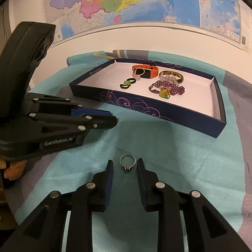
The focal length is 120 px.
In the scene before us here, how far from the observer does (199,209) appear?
1.89 inches

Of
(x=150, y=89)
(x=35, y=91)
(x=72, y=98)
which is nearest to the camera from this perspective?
(x=150, y=89)

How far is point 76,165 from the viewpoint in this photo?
13.2 centimetres

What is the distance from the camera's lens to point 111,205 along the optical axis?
9.7 centimetres

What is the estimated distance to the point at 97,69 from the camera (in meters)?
0.293

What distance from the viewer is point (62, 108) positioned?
13.8 centimetres

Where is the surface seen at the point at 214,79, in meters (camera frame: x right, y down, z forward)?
(0.218, -0.119, 0.218)

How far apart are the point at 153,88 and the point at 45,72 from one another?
0.973 m

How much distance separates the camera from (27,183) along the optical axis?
11.2cm

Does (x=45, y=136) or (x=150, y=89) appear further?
(x=150, y=89)

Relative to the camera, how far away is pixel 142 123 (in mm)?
171

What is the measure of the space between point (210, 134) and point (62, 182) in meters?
0.207

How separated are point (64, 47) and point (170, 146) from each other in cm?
71.3

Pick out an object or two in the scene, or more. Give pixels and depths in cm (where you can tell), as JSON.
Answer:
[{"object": "orange watch", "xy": [146, 72], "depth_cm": 25.8}, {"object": "amber bangle", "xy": [171, 75]}, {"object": "silver ring", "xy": [127, 162]}, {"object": "dark blue tray", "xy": [143, 108], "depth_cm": 17.8}]

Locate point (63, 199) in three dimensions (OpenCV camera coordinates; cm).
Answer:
(-4.1, 4.7, 5.9)

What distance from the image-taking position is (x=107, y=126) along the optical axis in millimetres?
158

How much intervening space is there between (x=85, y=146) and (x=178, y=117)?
0.442ft

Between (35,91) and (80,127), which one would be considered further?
(35,91)
